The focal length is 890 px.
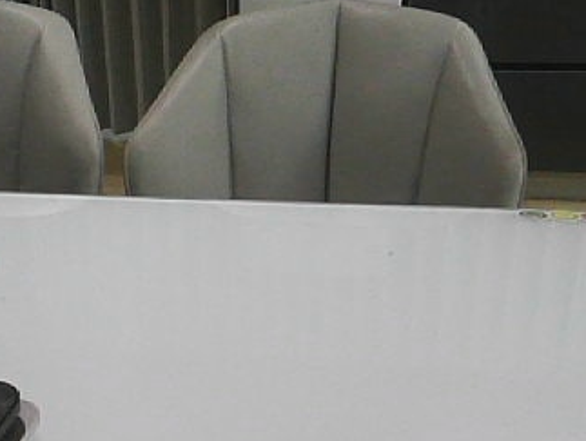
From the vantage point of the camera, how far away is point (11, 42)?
3.866ft

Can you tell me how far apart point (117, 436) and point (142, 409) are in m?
0.03

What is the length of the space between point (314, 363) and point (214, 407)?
84 mm

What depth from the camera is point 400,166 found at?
116.1 cm

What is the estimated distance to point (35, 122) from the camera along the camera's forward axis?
1.15 metres

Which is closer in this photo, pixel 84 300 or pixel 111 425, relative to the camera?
pixel 111 425

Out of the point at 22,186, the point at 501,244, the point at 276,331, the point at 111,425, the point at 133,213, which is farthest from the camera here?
the point at 22,186

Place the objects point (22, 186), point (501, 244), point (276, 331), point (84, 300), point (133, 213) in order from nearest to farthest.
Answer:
point (276, 331) < point (84, 300) < point (501, 244) < point (133, 213) < point (22, 186)

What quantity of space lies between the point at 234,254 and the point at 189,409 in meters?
0.26

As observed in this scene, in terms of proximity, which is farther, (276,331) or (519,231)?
(519,231)

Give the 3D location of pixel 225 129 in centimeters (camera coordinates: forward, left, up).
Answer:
(117.6, 8.8, 11.8)

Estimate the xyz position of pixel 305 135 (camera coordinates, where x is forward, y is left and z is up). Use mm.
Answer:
(1196, -16, 112)

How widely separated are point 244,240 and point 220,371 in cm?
24.2

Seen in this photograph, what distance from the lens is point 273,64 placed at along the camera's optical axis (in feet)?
3.88

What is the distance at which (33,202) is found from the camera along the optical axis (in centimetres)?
88.5

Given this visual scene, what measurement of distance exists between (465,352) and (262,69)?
2.181 feet

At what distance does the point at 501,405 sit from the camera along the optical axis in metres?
0.54

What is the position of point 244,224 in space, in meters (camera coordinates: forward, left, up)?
(0.838, 0.046, -0.003)

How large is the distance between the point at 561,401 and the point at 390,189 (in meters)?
0.64

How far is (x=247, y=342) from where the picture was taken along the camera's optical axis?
607 mm

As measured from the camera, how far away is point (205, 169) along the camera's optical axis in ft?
3.81

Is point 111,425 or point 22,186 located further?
point 22,186

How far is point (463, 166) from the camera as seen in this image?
42.86 inches
